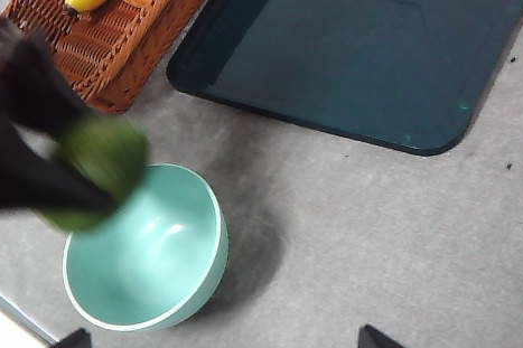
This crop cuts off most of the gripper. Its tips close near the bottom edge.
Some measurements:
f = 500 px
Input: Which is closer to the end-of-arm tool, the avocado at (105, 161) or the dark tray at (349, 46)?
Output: the avocado
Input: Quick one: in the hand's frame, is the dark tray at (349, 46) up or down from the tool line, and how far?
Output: 0.057 m up
